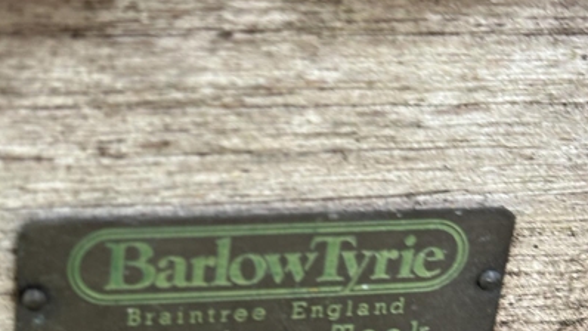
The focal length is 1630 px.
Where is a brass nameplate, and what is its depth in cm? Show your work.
Location: (256, 288)
Edge pixels: (21, 302), (504, 271)
Size in pixels = √((504 − 21)² + (302 − 271)²) = 484 px
Physical size ≈ 6.3 cm
Depth = focal length × physical size ÷ size in pixels = 1630 × 6.3 ÷ 484 = 21.2 cm
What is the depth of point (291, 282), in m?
0.212
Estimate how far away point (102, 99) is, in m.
0.198
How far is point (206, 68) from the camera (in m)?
0.199
